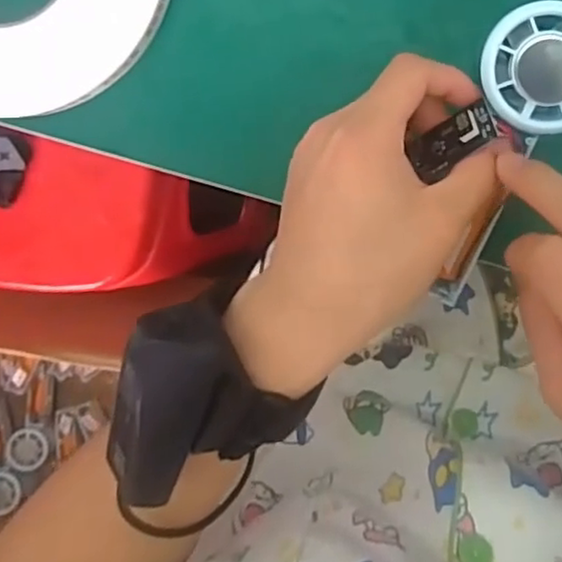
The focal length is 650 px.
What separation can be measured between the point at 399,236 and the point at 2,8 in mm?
277

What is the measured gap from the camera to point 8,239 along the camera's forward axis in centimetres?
71.4

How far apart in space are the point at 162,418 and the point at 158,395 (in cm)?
1.0

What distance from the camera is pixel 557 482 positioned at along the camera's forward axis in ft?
1.267

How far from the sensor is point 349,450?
16.25 inches

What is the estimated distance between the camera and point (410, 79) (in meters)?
0.254

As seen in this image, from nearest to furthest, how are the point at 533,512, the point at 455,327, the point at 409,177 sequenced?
the point at 409,177
the point at 533,512
the point at 455,327

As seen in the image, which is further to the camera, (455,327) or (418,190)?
(455,327)

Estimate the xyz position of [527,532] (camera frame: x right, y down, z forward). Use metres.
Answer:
(0.117, 0.114, 0.319)

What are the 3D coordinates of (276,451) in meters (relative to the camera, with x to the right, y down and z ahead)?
(0.002, 0.099, 0.440)

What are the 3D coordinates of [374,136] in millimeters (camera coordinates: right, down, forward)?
(37, -58, 250)

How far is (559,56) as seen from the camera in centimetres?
24.7

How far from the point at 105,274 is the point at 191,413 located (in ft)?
1.544

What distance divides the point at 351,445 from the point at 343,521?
6.5cm

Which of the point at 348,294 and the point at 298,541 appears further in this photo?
the point at 298,541

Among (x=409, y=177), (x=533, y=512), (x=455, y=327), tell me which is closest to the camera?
(x=409, y=177)

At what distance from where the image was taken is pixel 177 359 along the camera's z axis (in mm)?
255

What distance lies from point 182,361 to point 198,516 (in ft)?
0.404

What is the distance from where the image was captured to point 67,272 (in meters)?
0.713

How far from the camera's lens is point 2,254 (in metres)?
0.721

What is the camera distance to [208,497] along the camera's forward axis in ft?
1.160

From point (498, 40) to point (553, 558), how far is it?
23.4 cm
